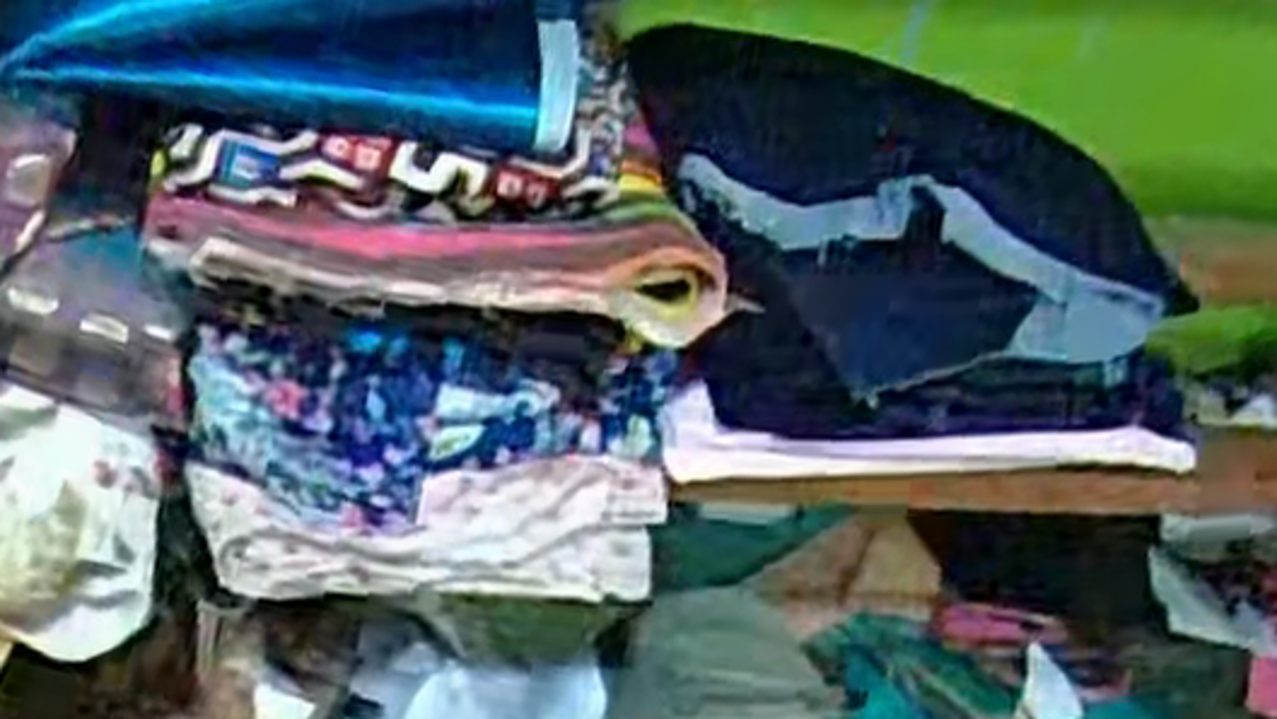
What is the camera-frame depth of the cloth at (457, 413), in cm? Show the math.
Edges: (188, 400), (662, 453)
Physical size across the view ≈ 16.8 cm
Size in the image = √((662 - 188)² + (453 - 400)²) = 477 px
Focal length ≈ 1770 px
Depth = focal length · physical size / size in the image = 1770 · 16.8 / 477 = 62.3 cm
